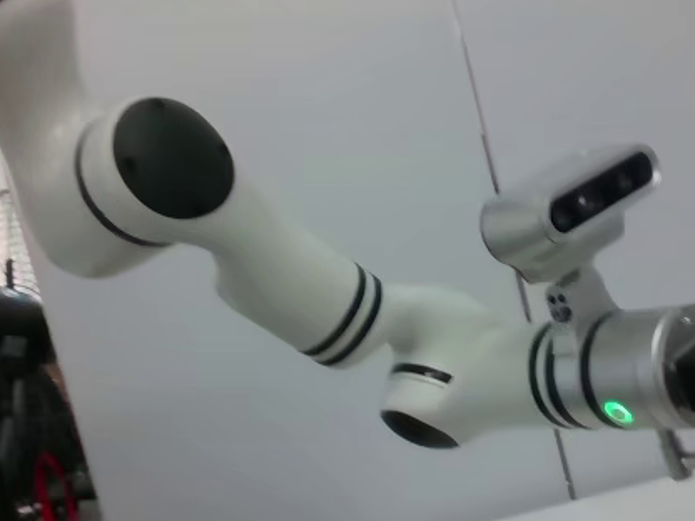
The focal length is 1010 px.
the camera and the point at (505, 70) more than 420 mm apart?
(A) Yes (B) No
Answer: A
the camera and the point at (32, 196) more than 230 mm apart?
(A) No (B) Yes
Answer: B
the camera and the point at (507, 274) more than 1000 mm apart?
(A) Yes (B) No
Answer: B
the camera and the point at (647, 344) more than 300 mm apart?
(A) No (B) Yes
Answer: B
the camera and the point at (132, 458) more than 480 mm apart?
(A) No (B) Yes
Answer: B
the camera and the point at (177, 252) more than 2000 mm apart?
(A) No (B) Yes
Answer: A
